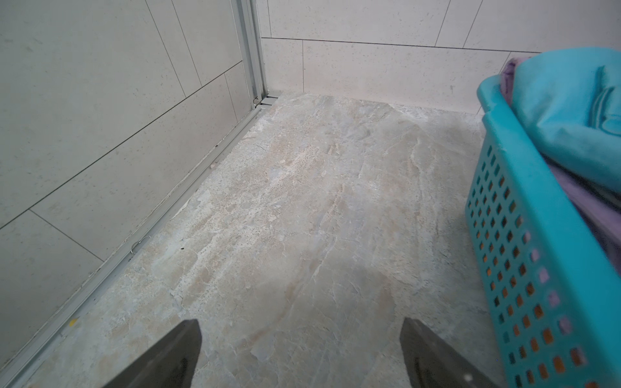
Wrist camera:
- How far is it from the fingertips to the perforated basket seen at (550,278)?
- 109 millimeters
